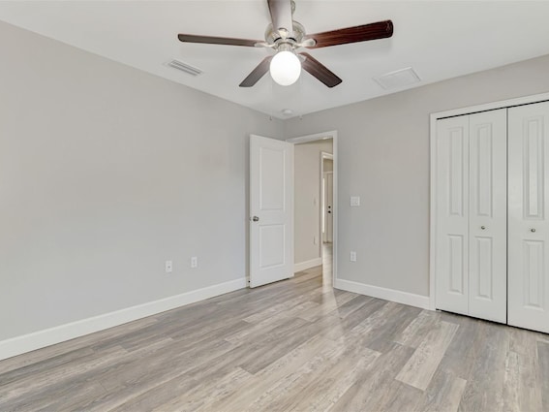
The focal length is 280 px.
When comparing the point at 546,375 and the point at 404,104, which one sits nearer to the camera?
the point at 546,375

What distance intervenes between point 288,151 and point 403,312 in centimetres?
262

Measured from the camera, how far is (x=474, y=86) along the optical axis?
8.74ft

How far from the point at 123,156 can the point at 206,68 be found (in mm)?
1184

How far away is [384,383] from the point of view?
5.74ft

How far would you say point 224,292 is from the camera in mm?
3532

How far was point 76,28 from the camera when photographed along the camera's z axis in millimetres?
2209

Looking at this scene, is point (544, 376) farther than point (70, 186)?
No

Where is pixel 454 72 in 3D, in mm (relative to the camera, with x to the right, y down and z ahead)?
(1803, -1334, 2668)

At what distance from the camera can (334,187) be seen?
12.3 feet

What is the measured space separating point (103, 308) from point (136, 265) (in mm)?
454

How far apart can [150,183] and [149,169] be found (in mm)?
150

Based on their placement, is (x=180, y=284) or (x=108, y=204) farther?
(x=180, y=284)

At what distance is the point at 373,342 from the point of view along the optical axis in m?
2.26

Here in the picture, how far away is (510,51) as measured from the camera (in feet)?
7.50

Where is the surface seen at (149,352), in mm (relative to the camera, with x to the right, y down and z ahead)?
(-970, 1143, 2207)

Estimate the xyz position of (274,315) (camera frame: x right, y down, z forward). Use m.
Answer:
(0.01, 1.13, 2.84)

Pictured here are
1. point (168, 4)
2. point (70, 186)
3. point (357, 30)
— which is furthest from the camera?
point (70, 186)

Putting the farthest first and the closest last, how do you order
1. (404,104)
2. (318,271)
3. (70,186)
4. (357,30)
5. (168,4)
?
(318,271)
(404,104)
(70,186)
(168,4)
(357,30)

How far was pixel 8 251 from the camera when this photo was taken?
7.12ft

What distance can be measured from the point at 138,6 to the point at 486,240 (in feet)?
11.6

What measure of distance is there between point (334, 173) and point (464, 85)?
5.59 ft

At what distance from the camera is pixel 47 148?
92.3 inches
